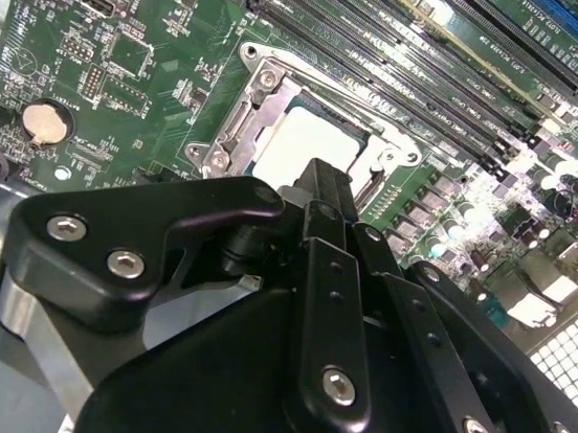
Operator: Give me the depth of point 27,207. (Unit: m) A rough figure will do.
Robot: 0.07 m
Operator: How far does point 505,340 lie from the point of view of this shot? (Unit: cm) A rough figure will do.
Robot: 10 cm
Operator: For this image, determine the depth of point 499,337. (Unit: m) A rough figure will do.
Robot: 0.10 m
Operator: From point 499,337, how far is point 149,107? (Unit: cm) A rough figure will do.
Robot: 17 cm
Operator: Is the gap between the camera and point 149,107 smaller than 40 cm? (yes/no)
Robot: yes
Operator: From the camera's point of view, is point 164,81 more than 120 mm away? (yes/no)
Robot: yes
